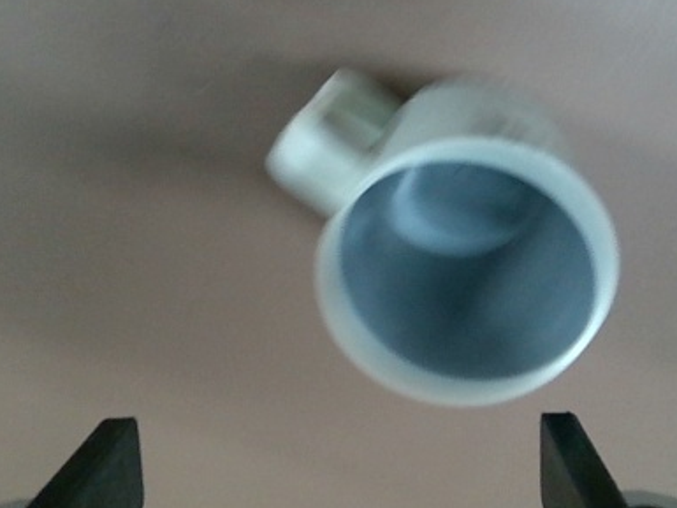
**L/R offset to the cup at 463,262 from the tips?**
I'd say 4.2 centimetres to the right.

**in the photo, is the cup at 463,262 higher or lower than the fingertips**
The cup at 463,262 is higher in the photo.

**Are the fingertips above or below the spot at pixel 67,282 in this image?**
In the image, the fingertips are below the spot at pixel 67,282.

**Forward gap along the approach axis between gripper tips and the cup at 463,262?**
11.3 centimetres more.

